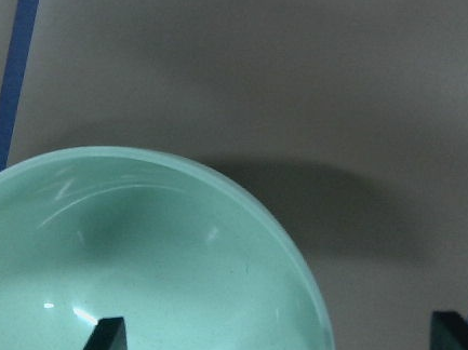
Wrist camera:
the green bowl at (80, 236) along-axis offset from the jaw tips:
6 cm
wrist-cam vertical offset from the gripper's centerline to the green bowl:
Up 1 cm
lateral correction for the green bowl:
Left
